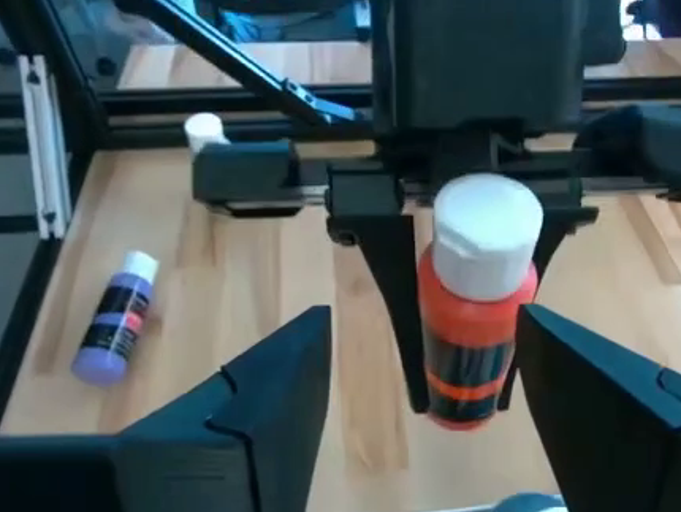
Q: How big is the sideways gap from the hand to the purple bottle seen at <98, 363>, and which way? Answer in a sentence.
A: Seen from the wrist camera, the purple bottle seen at <98, 363> is offset from the fingertips by 0.206 m left.
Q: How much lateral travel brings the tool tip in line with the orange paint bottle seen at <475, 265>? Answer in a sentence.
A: Centering the tool tip on the orange paint bottle seen at <475, 265> calls for a sideways translation of 0.011 m right.
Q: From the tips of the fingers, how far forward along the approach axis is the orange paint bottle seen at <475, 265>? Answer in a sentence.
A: Ignoring sideways offset, the orange paint bottle seen at <475, 265> is ahead of the fingertips along the approach axis by 0.020 m.
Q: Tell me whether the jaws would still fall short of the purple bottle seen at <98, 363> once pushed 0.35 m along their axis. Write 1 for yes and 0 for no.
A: 0
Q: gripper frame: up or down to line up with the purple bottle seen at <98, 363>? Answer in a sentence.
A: In the end effector's frame, the vertical direction toward the purple bottle seen at <98, 363> is down.
